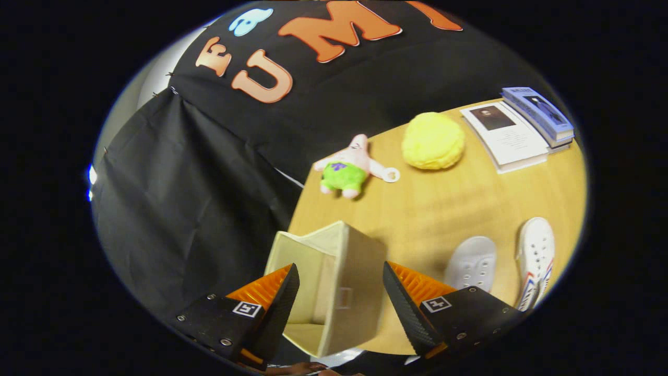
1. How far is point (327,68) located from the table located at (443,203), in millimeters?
Approximately 638 millimetres.
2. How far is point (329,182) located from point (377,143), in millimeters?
Approximately 294 millimetres.
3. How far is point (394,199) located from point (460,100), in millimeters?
Approximately 522 millimetres.
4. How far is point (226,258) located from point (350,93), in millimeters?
Approximately 1107 millimetres.
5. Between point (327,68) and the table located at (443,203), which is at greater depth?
Point (327,68).
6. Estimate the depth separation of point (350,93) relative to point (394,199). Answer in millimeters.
Approximately 122 millimetres.
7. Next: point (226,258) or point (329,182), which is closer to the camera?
Point (329,182).
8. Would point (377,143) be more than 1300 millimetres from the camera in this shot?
No.
